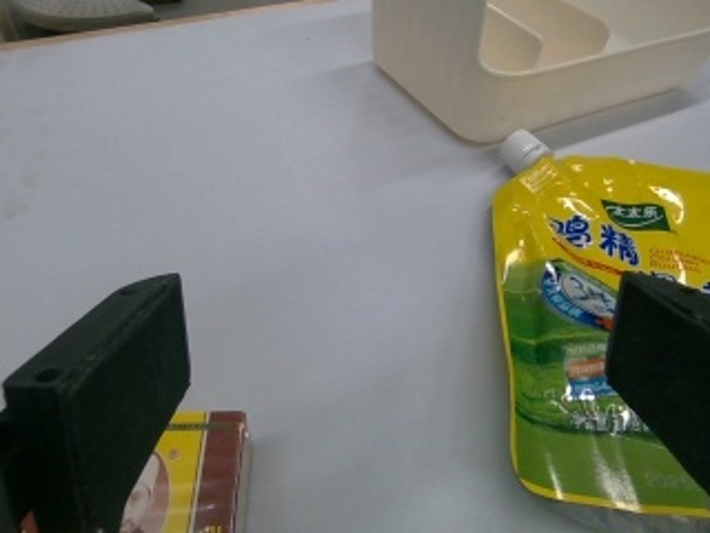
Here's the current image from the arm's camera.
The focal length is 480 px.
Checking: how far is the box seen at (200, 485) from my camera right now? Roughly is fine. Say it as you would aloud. Thirteen centimetres.
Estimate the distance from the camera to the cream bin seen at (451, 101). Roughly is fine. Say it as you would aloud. Twenty-eight centimetres.
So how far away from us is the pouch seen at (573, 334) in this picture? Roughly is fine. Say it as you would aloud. Seventeen centimetres.
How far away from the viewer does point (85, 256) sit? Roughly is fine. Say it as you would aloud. Twenty-one centimetres.
